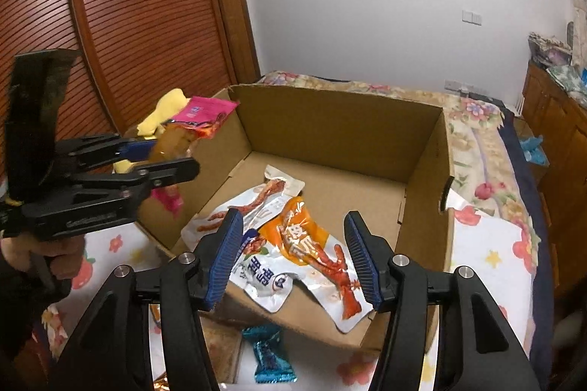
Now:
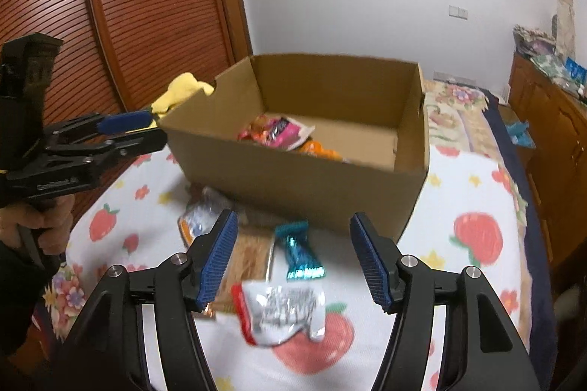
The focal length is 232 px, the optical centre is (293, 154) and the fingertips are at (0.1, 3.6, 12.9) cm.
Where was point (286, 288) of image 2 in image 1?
out of view
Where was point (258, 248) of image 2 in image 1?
[223, 346]
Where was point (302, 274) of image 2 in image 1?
[271, 378]
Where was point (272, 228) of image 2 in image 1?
[239, 328]
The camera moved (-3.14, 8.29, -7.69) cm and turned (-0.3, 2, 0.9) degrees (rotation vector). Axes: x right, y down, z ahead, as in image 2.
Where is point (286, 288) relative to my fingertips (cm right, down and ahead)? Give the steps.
Same point in image 1: out of view, so can't triangulate
Depth ~ 19.6 cm
Right of the camera ~ -0.7 cm
Down from the camera ~ 12.9 cm
Offset = (right, down, depth) - fingertips = (-0.7, 12.9, 19.6) - (0.1, 3.6, 12.9) = (-0.8, 9.3, 6.7) cm
Between the fingers? no
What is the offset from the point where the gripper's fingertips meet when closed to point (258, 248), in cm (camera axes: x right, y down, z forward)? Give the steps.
Same point in image 1: (223, 346)
Lens distortion: too large to triangulate
Depth ~ 23.1 cm
Right of the camera ~ -3.7 cm
Down from the camera ~ 10.0 cm
Offset = (right, down, depth) - fingertips = (-3.7, 10.0, 23.1) - (0.1, 3.6, 12.9) = (-3.8, 6.4, 10.2) cm
Between the fingers? no
